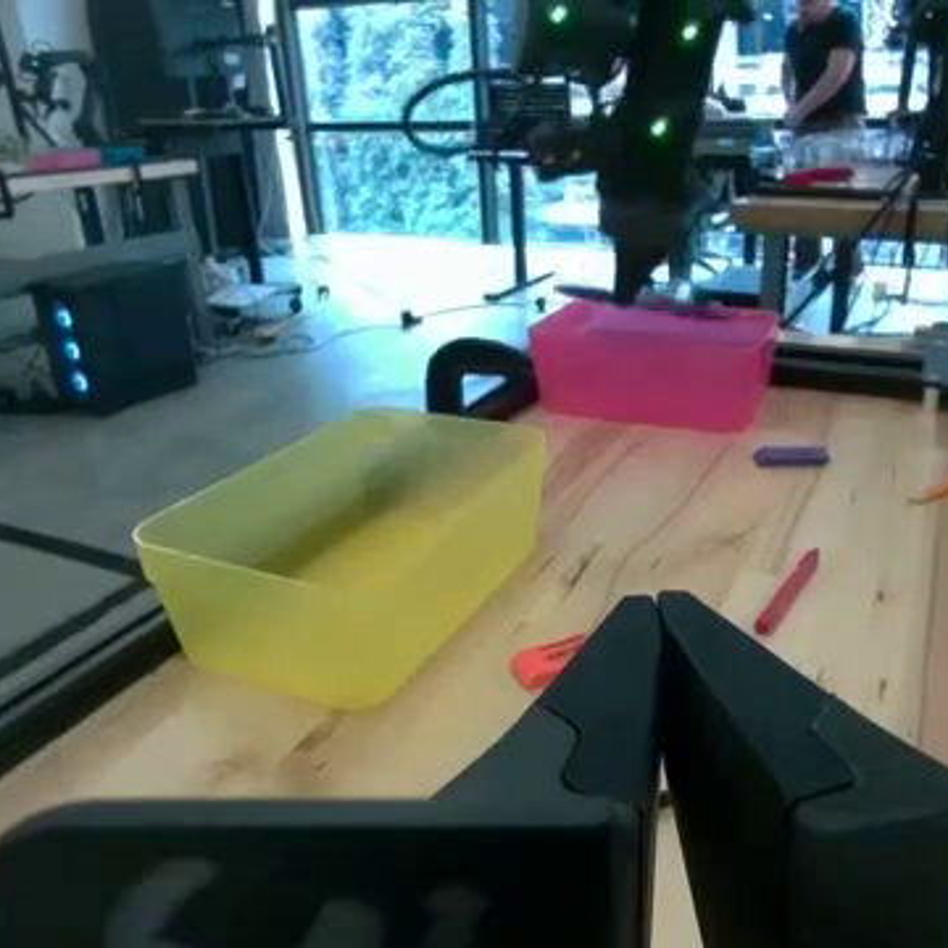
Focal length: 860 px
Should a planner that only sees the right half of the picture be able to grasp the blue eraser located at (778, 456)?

yes

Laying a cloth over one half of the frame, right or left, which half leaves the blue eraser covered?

right

